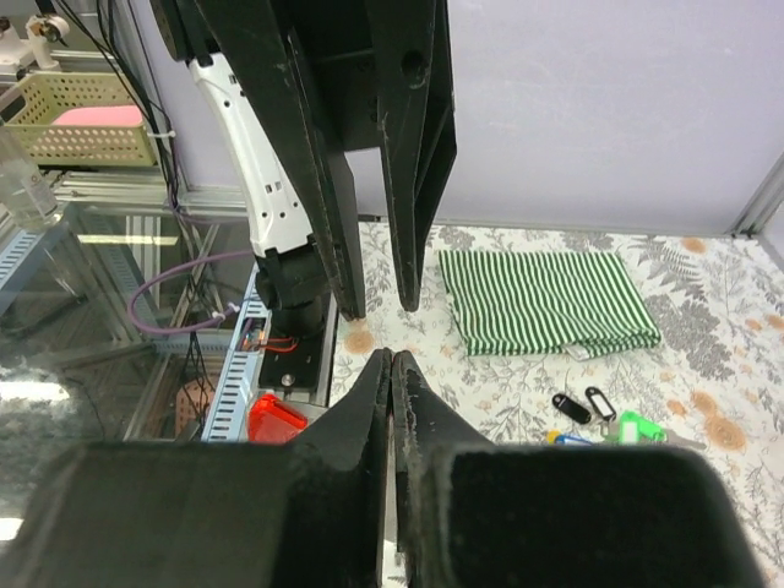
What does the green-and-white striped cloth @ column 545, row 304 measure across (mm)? 275 millimeters
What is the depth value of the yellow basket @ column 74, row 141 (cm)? 83.2 centimeters
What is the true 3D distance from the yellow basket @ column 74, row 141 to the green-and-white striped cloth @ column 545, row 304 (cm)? 84.0 centimeters
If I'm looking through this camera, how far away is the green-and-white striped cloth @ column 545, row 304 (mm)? 671 millimeters
